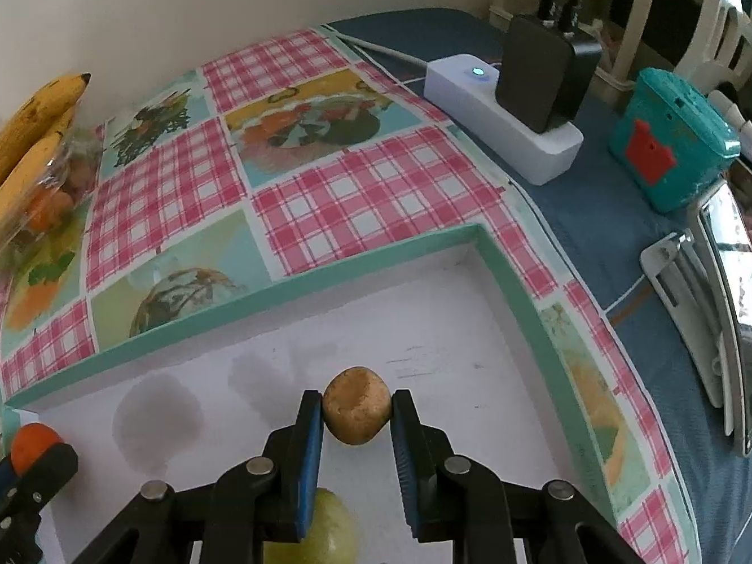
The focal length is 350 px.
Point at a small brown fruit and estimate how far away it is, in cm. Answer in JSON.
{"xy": [357, 405], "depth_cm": 10.9}
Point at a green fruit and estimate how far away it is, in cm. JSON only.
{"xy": [318, 562], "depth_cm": 8.7}
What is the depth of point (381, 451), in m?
0.132
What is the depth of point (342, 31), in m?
0.276
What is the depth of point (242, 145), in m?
0.204
